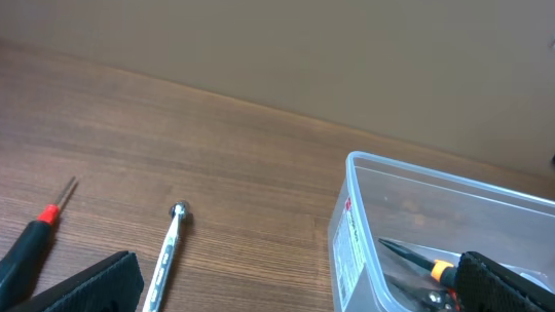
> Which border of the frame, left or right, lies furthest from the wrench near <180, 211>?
right
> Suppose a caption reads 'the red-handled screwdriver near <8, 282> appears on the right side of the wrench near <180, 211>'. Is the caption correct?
no
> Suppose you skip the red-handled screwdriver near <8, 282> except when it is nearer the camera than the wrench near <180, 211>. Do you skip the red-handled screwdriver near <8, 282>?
no
